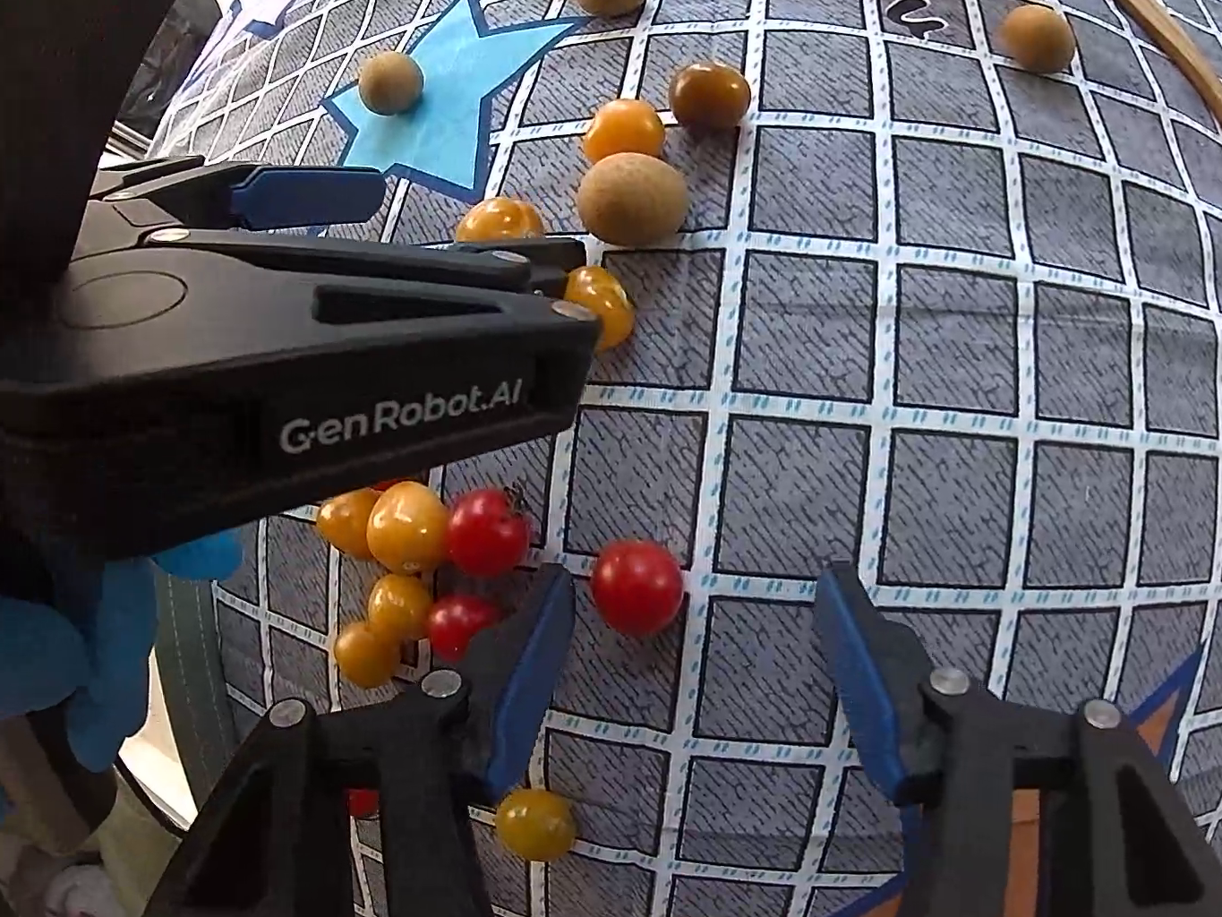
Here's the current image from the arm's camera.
[request] If the gripper were lined up over the blue star at 435,143 but meant to reach the brown round fruit at 628,196, which way should it shift in the image, left or right?
[reply] right
[request] If you rotated this photo by 180 degrees, would the blue star at 435,143 be the lower of the two, compared with the glossy red cherry tomato at 455,616?
[reply] yes
[request] If this image were projected onto a thin screen and watched from in front of the screen, would the blue star at 435,143 appear to the left or right of the small red tomato at 639,587?
[reply] left
[request] With the origin at the glossy red cherry tomato at 455,616 and x increasing to the left in the image, is the small red tomato at 639,587's x coordinate negative or positive?
[reply] negative
